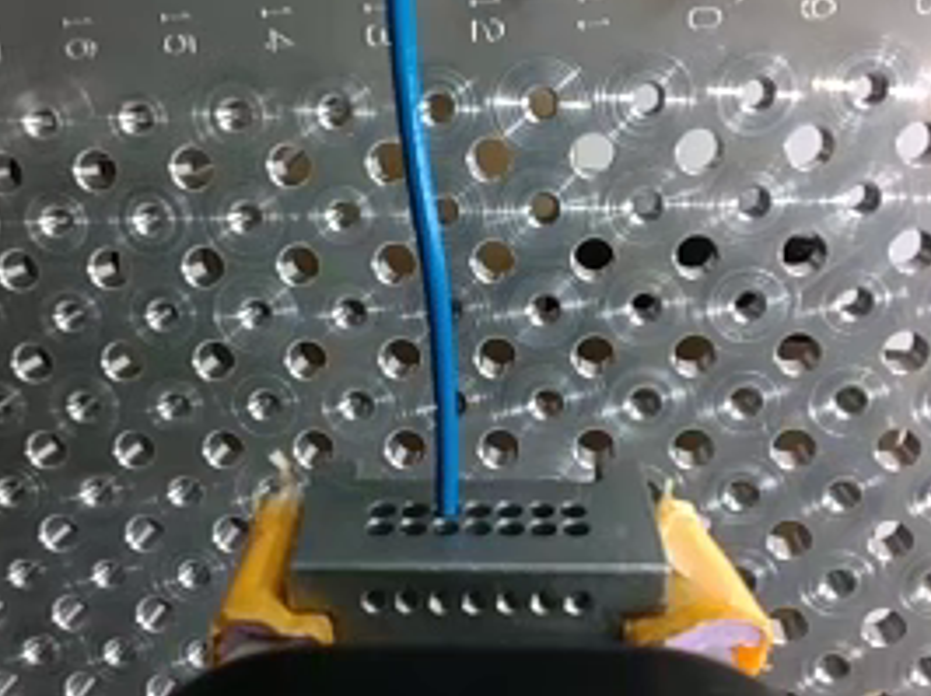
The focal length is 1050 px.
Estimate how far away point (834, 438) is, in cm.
21.4
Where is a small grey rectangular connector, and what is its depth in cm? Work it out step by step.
Pixel: (533, 571)
Edges: (296, 552), (667, 566)
Apparent size = √((667 − 296)² + (566 − 552)²) = 371 px
Physical size ≈ 4.0 cm
Depth = focal length × physical size ÷ apparent size = 1050 × 4.0 ÷ 371 = 11.3 cm
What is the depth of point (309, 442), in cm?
23.1
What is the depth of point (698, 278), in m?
0.208
